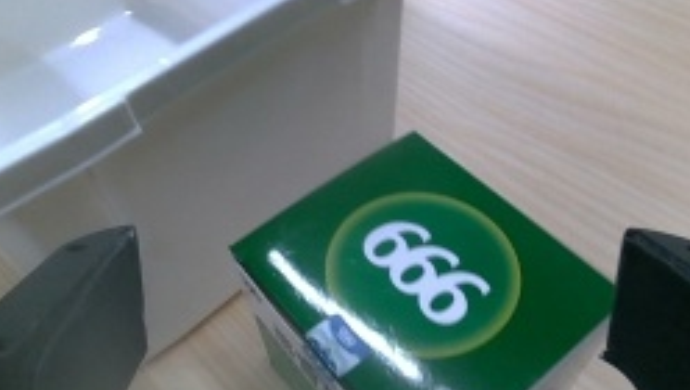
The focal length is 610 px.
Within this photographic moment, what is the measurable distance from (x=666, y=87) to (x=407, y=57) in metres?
0.134

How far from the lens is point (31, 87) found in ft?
1.109

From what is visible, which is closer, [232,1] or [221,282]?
[221,282]

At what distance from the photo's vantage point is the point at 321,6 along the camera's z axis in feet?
0.576

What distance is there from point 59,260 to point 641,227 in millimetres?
245

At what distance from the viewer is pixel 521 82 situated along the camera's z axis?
1.063 feet

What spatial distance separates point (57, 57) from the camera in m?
0.353

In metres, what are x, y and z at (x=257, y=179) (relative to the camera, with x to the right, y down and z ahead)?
(-0.030, -0.005, 0.209)

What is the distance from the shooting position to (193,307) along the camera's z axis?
0.742 ft

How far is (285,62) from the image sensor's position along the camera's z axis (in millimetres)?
184

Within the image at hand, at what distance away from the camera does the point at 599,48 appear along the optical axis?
0.337m

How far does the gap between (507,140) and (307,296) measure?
0.170 m

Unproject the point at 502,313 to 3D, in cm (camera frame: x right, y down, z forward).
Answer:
(4.1, 3.1, 15.9)

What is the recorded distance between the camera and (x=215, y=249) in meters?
0.216

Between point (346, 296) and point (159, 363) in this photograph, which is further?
point (159, 363)

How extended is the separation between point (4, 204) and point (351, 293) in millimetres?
89

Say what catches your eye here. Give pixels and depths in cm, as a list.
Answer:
- green box (424,305): 16.2 cm
- white bin (193,160): 18.0 cm

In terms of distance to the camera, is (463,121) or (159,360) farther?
(463,121)
